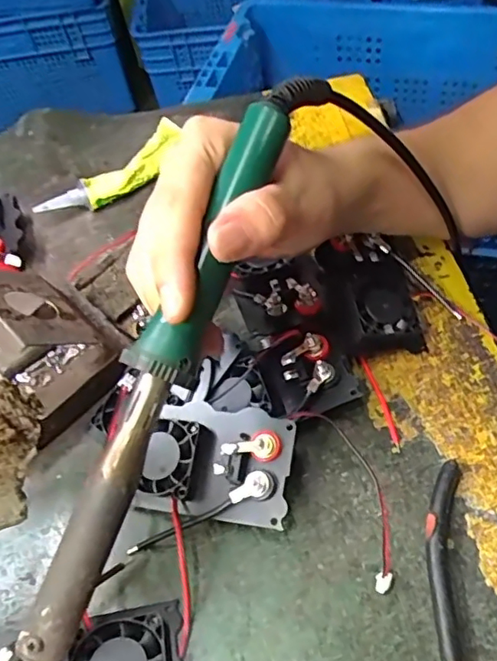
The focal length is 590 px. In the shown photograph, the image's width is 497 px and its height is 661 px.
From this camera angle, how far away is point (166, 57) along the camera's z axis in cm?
146.1

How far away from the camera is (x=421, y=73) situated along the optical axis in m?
0.89

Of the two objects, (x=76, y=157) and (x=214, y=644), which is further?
(x=76, y=157)

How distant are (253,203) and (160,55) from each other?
1355mm

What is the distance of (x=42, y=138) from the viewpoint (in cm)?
50.7

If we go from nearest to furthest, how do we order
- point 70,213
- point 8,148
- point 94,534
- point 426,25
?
1. point 94,534
2. point 70,213
3. point 8,148
4. point 426,25

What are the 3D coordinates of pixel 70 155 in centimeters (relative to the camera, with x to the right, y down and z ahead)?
(-13.8, -13.7, 50.0)

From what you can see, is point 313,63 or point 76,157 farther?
point 313,63

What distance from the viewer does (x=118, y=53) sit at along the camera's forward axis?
1.67 meters

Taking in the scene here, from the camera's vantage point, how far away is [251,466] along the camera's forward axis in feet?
0.95

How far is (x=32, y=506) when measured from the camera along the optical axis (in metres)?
0.33

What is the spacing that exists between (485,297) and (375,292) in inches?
15.88

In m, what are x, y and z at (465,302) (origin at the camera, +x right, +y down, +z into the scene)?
(0.139, -0.017, 0.363)

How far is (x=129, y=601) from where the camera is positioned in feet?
0.94

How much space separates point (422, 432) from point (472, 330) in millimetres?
79

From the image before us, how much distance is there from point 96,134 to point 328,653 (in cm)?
43.0

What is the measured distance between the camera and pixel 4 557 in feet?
1.01

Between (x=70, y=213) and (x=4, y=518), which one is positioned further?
(x=70, y=213)

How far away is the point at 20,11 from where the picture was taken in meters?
1.51

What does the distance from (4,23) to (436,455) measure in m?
1.61

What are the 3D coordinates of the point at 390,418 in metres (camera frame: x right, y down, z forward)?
(0.082, 0.051, 0.324)

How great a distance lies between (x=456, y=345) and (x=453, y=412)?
47mm

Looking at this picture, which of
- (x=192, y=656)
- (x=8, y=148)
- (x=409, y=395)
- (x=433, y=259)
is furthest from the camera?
(x=8, y=148)
